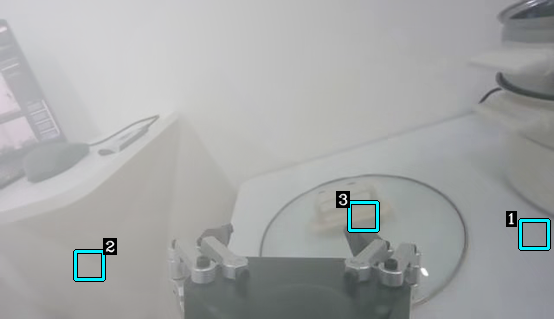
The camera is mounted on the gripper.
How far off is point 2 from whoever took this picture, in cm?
About 76 cm.
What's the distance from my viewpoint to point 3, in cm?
About 38 cm.
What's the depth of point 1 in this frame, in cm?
About 31 cm.
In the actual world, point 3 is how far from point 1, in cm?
About 18 cm.
